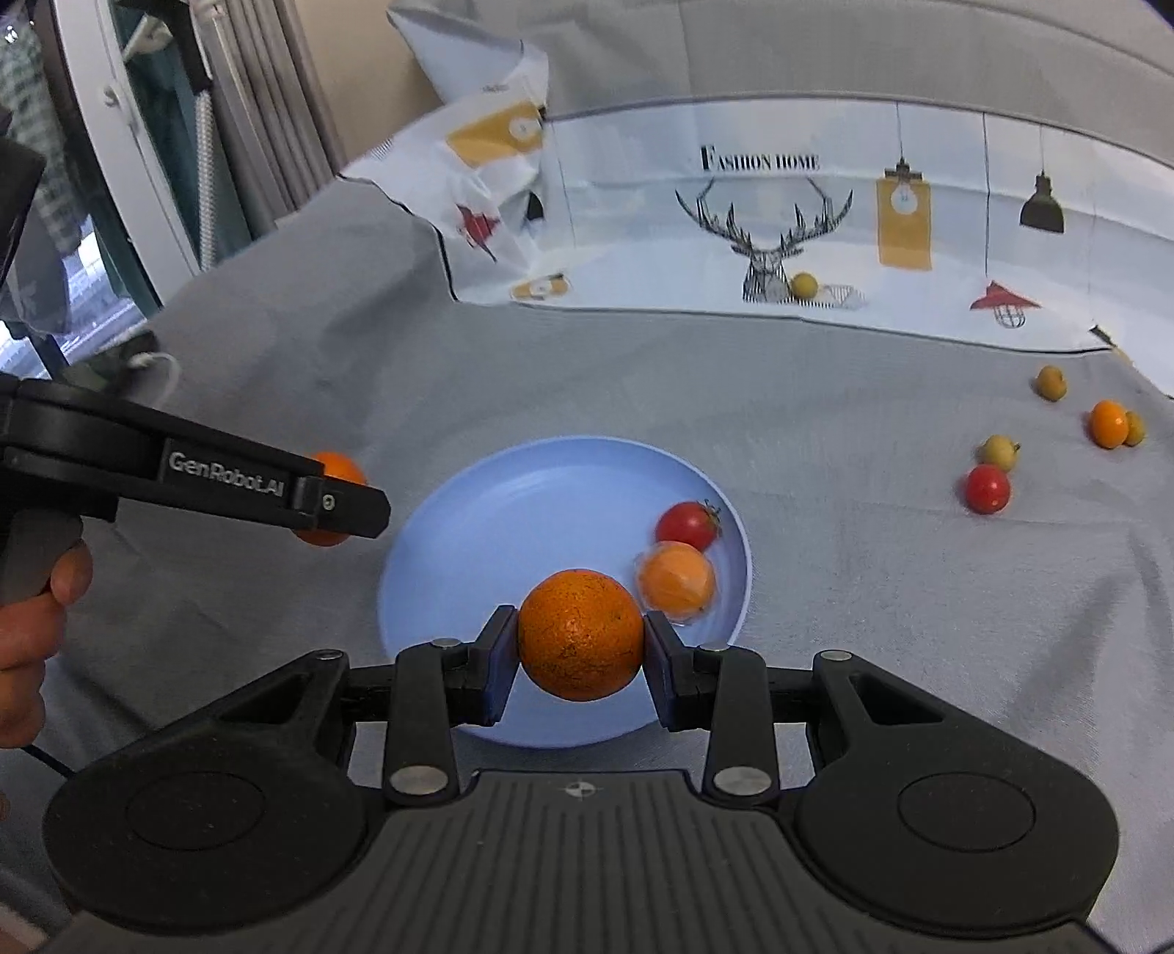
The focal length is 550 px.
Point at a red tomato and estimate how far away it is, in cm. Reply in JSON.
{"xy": [690, 521], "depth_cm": 28.1}
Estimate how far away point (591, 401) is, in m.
0.405
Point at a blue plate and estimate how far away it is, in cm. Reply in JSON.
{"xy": [532, 511], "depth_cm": 33.1}
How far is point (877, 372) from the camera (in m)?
0.376
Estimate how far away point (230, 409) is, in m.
0.312
